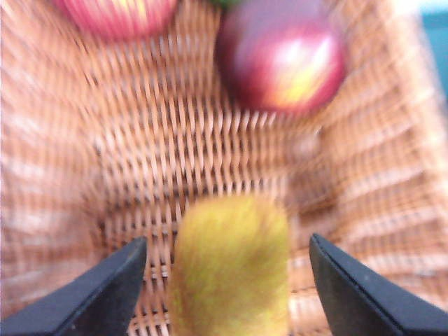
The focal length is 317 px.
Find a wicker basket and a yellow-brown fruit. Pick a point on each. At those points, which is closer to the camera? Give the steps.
Wicker basket: pixel (140, 155), depth ~ 18.2 cm
Yellow-brown fruit: pixel (231, 266), depth ~ 12.5 cm
Comparison: 12.5 < 18.2
Closer to the camera: yellow-brown fruit
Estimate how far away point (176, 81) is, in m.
0.192
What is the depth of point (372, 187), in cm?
16.1
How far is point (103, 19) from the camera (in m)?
0.153
